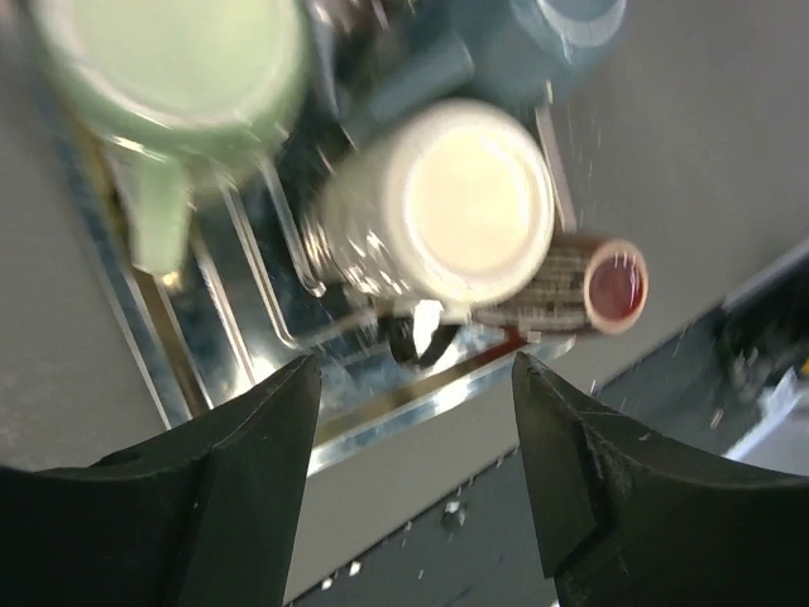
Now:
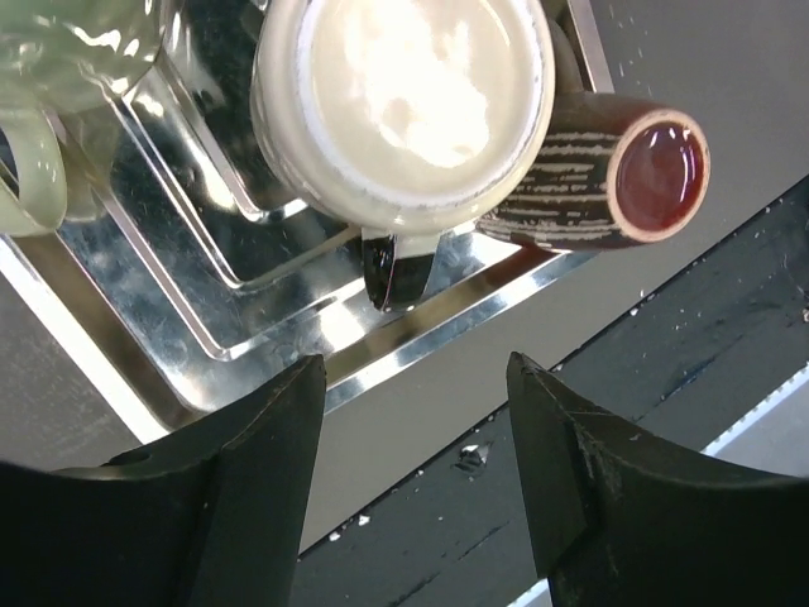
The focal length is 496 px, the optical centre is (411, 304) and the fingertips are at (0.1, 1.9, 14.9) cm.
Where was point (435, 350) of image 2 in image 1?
[434, 417]
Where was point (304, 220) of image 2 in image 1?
[347, 297]
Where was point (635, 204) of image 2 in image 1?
[601, 302]
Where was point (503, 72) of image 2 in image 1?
[524, 210]
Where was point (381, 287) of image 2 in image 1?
[403, 353]
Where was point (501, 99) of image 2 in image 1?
[521, 224]
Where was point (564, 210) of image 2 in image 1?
[551, 303]
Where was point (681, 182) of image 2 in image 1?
[630, 292]
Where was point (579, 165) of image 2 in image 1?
[564, 272]
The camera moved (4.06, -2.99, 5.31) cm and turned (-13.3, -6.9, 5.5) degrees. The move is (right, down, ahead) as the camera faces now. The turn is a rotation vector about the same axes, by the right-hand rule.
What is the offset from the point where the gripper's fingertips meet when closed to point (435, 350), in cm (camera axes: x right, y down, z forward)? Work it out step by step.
In image 1: (434, 417)
Lens distortion: small
With the camera's turn undone = (434, 417) rotated by (13.3, 6.9, -5.5) degrees = (499, 295)
Disparity in x = 499 − 435 = 64 px
Pixels from centre = 499 − 411 = 88 px
Depth = (focal length × move right − pixels from centre × move ahead) / disparity = (496 × 4.06 − 88 × 5.31) / 64 = (2013.76 − 467.28) / 64 = 1546.48 / 64 = 24.2 cm
Right of the camera = (x − centre x) × depth / focal length = (435 − 411) × 24.2 / 496 = 1.2 cm
Down from the camera = (y − centre y) × depth / focal length = (350 − 304) × 24.2 / 496 = 2.2 cm
From the fingertips = (right, down, depth) − fingertips = (1.2, 2.2, 24.2) − (0.1, 1.9, 14.9) = (1.1, 0.3, 9.3) cm
Would the fingertips close on that exact spot? no
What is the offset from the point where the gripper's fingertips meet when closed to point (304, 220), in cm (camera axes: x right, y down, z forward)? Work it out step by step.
In image 1: (347, 297)
Lens distortion: small
With the camera's turn undone = (347, 297) rotated by (13.3, 6.9, -5.5) degrees = (400, 183)
Disparity in x = 400 − 304 = 96 px
Pixels from centre = 400 − 411 = -11 px
Depth = (focal length × move right − pixels from centre × move ahead) / disparity = (496 × 4.06 − (-11) × 5.31) / 96 = (2013.76 − (-58.41)) / 96 = 2072.17 / 96 = 21.6 cm
Right of the camera = (x − centre x) × depth / focal length = (304 − 411) × 21.6 / 496 = -4.7 cm
Down from the camera = (y − centre y) × depth / focal length = (220 − 304) × 21.6 / 496 = -3.7 cm
From the fingertips = (right, down, depth) − fingertips = (-4.7, -3.7, 21.6) − (0.1, 1.9, 14.9) = (-4.8, -5.6, 6.7) cm
Would the fingertips close on that exact spot? no
